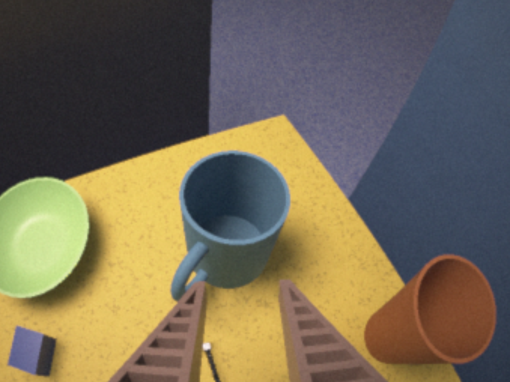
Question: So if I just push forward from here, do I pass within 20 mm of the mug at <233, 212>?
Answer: no

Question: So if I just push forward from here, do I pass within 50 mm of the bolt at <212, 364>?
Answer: no

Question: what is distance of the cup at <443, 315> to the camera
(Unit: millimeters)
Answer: 216 mm

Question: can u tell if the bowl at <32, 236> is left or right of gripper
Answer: left

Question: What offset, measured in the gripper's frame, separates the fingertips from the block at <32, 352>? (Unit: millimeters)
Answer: left by 165 mm, down by 106 mm, forward by 28 mm

